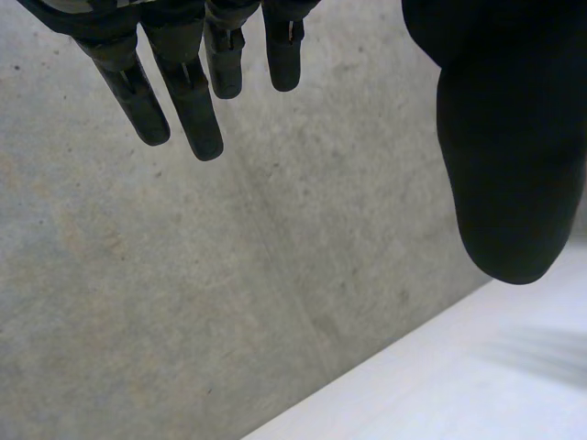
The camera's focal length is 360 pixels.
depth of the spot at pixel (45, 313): 0.575 m.
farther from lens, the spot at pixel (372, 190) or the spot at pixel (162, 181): The spot at pixel (372, 190).
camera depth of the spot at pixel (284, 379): 0.666 m.
